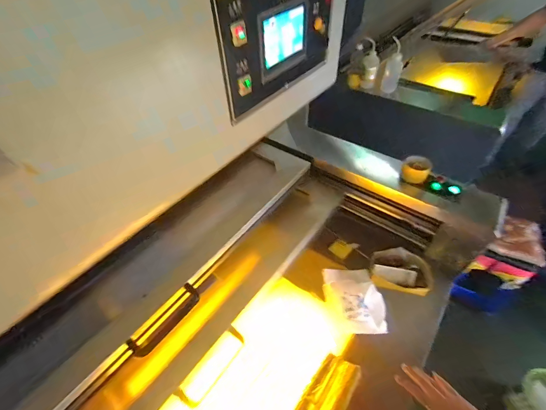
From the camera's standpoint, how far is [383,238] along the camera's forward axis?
101.2 cm

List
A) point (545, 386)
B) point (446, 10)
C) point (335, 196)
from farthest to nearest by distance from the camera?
point (446, 10) → point (545, 386) → point (335, 196)

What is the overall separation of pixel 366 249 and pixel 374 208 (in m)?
0.163

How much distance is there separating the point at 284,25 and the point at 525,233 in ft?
4.821

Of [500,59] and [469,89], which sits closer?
[500,59]

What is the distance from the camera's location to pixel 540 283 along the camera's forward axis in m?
1.433

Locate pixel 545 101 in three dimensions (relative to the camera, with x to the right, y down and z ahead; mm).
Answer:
(1810, -687, 1793)

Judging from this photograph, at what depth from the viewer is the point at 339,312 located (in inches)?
35.29

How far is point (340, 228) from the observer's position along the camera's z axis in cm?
106.6

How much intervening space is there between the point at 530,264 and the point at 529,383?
517 mm

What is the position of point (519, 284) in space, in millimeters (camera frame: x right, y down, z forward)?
(1177, 378, 1288)

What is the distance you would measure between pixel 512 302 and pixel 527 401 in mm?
548

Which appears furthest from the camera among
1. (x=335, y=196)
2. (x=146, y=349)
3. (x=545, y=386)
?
(x=545, y=386)

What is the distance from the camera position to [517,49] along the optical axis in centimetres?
181.0

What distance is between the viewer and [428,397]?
57.7cm

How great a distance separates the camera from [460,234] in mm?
842

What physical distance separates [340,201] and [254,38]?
2.175ft

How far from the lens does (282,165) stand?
1075mm

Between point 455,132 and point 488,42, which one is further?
point 488,42

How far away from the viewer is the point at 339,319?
0.893 metres

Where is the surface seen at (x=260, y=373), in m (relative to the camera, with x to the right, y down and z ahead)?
(-0.036, 0.495, 0.797)

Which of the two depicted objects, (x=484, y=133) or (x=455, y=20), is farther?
(x=455, y=20)

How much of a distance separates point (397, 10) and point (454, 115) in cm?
76.8
